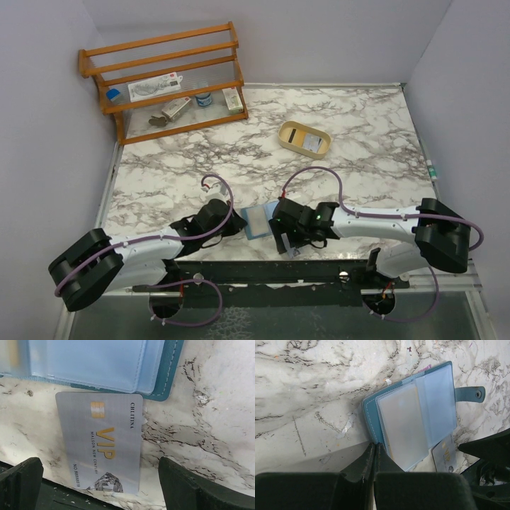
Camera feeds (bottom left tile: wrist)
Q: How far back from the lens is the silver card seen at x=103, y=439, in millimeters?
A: 149 mm.
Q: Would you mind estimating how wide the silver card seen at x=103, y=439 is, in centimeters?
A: 5.6 cm.
